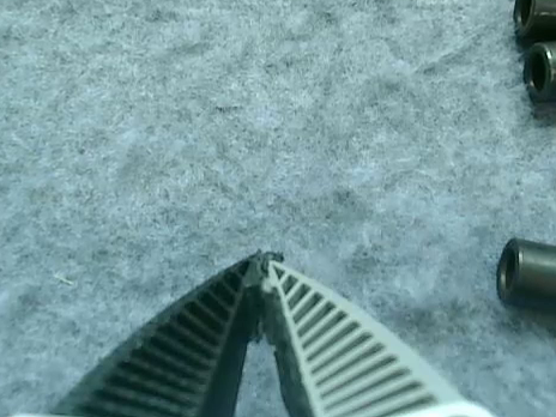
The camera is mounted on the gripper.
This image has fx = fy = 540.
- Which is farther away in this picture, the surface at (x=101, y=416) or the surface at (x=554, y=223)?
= surface at (x=554, y=223)
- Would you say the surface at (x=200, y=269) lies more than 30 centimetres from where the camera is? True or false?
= False.
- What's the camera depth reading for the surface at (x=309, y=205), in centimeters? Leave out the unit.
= 16.2
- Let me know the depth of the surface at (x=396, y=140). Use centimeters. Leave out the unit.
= 16.5
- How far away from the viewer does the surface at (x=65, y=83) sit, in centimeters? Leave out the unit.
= 17.9
